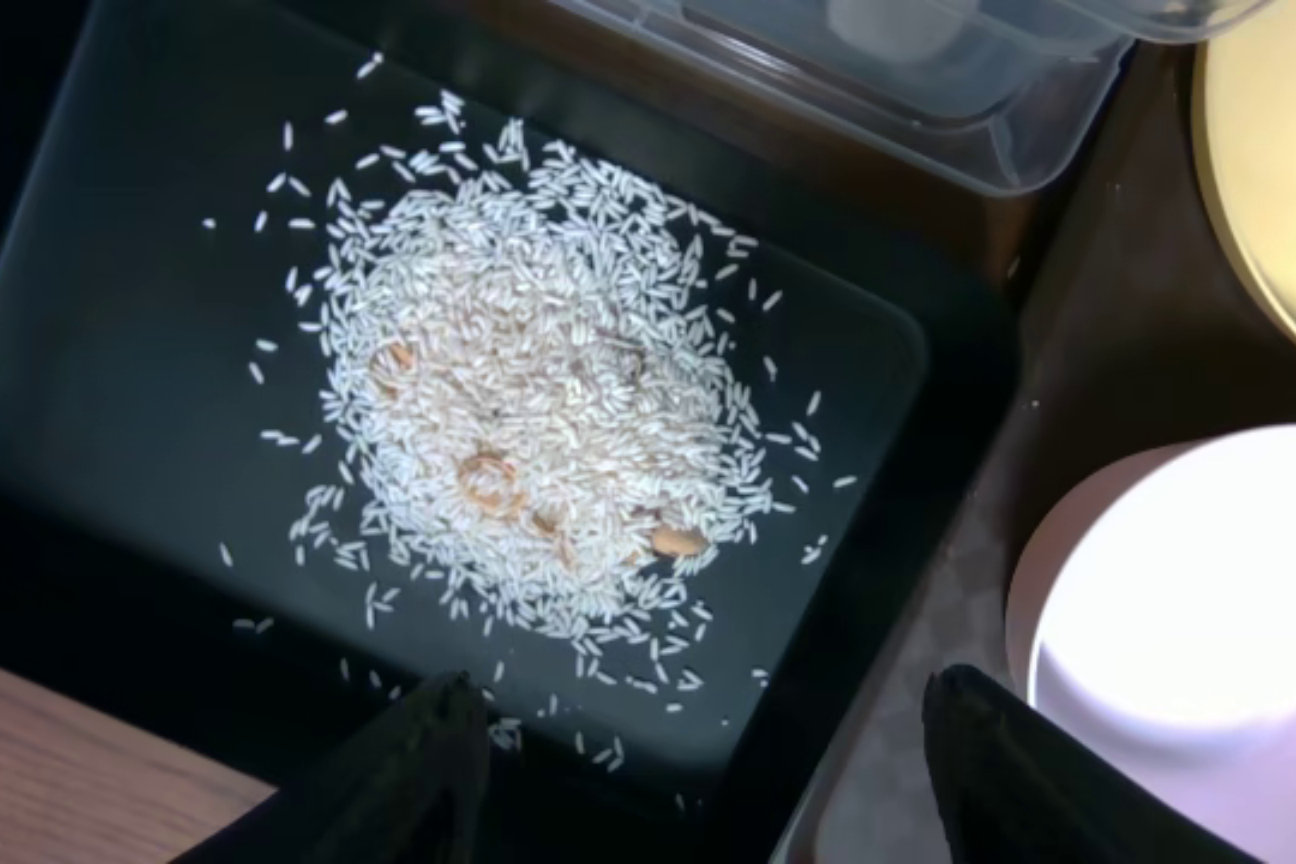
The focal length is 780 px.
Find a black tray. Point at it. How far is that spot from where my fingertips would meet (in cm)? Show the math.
Where the fingertips would meet: at (691, 709), depth: about 9.5 cm
Black tray: at (109, 452), depth: about 22.1 cm
Ahead = object depth - fingertip depth = 22.1 - 9.5 = 12.6 cm
Right of the fingertips: about -16.8 cm
Down from the fingertips: about -2.8 cm
Straight-line distance = sqrt(ahead^2 + right^2 + down^2) = sqrt(12.6^2 + (-16.8)^2 + (-2.8)^2) = 21.2 cm
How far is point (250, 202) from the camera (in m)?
0.21
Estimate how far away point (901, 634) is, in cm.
22.7
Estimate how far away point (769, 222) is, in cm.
20.9
